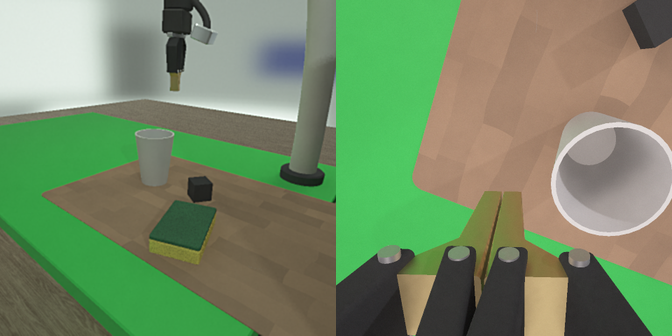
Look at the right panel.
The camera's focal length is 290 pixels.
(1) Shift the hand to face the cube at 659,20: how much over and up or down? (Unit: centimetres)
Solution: 10.1 cm to the right / 8.0 cm up
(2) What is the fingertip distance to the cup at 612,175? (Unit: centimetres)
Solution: approx. 17.0 cm
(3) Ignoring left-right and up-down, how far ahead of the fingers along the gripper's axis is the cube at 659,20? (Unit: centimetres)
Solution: approx. 14.0 cm
